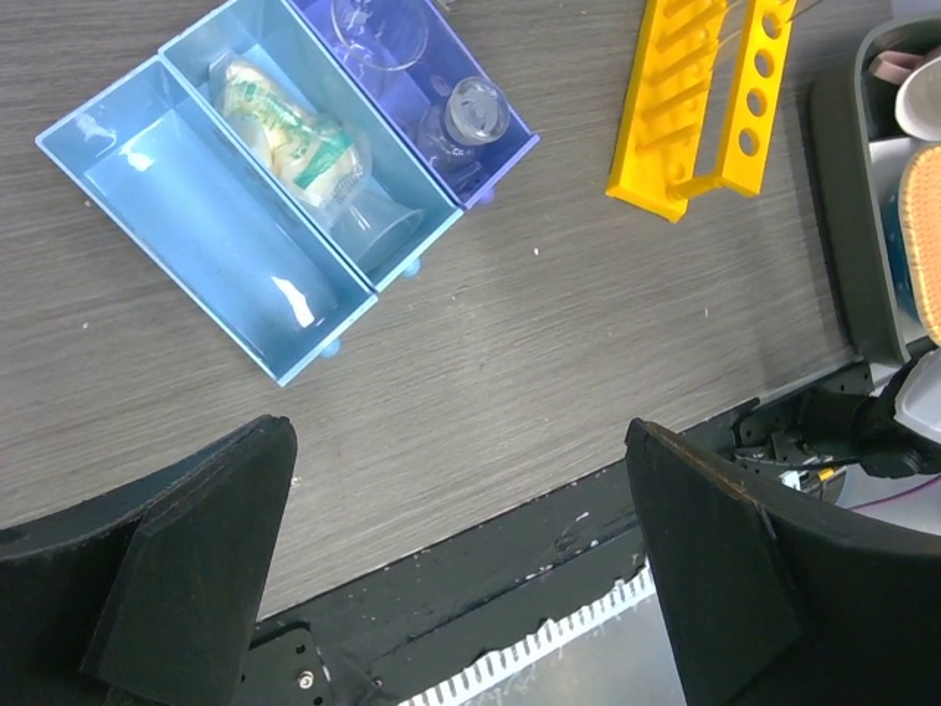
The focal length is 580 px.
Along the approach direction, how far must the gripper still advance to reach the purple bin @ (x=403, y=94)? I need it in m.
0.315 metres
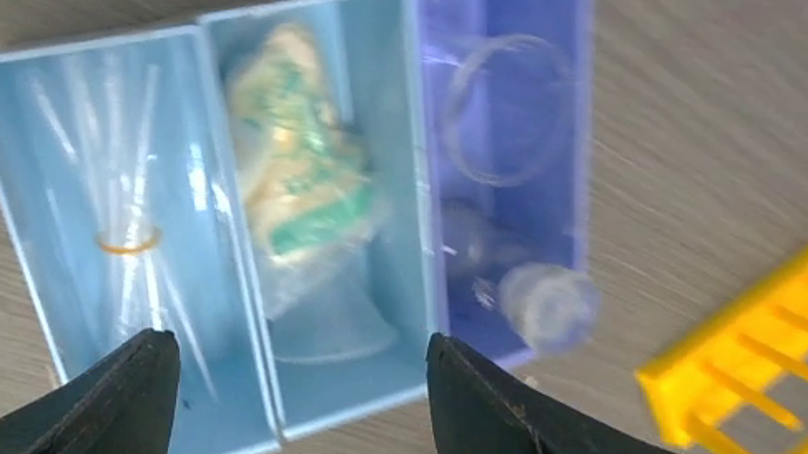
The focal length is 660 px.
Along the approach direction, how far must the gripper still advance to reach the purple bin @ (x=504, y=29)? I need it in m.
0.185 metres
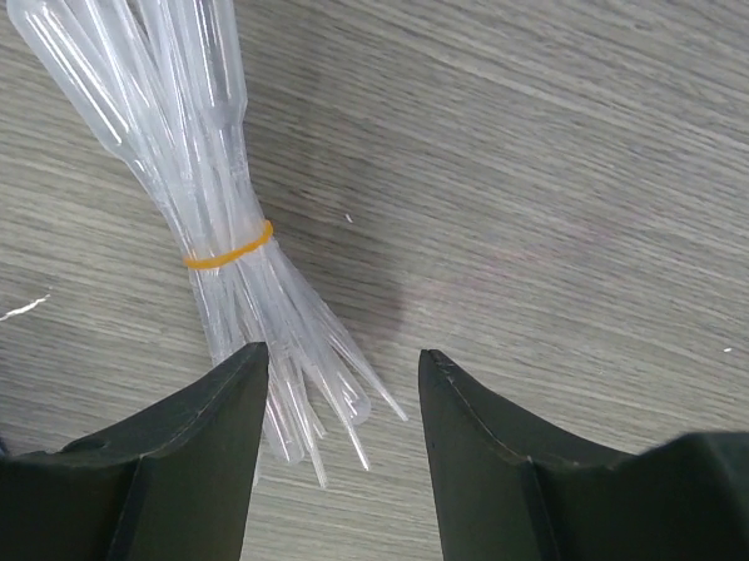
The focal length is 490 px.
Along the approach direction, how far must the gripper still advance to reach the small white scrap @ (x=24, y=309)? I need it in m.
0.016 metres
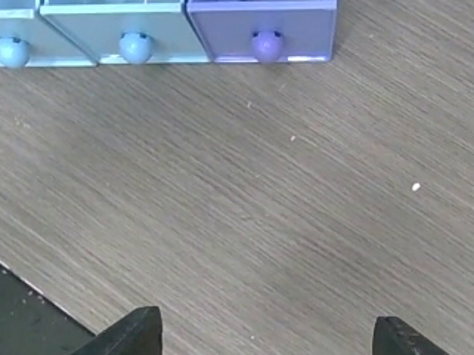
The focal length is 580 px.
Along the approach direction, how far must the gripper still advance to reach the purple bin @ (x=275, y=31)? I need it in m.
0.212 metres
